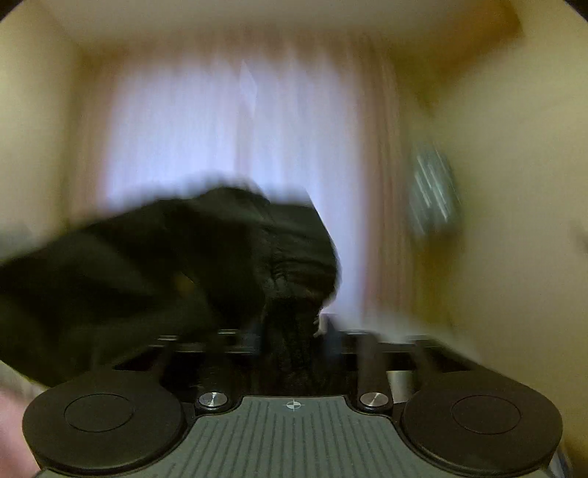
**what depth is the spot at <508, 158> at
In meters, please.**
Maybe 0.650 meters.

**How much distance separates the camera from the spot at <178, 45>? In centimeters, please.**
I'd estimate 86.3 centimeters.

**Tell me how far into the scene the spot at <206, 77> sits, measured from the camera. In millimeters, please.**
I'd estimate 893 millimeters.

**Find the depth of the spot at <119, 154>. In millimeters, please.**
It's about 917 millimeters away.

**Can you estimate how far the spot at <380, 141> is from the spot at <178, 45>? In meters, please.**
Somewhere around 0.978 meters.

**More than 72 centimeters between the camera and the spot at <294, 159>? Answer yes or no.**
Yes.

